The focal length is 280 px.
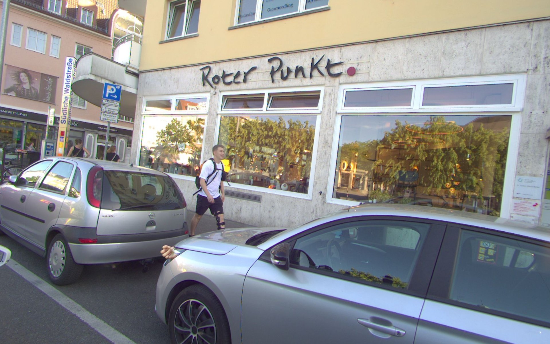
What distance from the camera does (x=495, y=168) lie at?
287 inches

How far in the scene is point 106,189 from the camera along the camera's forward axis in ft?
10.9

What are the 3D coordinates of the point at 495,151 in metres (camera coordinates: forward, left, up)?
(7.59, -5.88, 0.74)

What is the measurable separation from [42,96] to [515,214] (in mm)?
28882

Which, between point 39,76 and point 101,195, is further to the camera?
point 39,76

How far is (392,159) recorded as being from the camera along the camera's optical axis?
60.9 ft

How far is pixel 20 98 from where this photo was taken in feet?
69.6

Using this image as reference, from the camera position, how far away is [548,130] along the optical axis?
4.55 meters

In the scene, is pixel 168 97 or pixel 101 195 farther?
pixel 168 97

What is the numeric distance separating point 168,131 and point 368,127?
7.97 metres

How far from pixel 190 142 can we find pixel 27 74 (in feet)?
53.6

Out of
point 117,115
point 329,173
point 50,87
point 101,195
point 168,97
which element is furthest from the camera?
point 50,87

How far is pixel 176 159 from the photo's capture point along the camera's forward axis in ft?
31.6

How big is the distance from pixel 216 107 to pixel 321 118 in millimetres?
3333

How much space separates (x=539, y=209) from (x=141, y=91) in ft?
36.8

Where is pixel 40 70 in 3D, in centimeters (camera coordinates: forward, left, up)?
(2178, 1817, 809)

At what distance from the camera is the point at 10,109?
20837 millimetres

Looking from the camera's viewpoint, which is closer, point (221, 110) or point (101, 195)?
point (101, 195)

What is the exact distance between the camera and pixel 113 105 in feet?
24.8

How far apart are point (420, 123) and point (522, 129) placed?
195cm

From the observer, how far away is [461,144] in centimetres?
1203

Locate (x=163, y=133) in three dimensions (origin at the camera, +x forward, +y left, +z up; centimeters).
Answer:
(1096, 436, 173)

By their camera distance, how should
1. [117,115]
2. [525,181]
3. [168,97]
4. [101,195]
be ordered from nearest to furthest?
[101,195], [525,181], [117,115], [168,97]
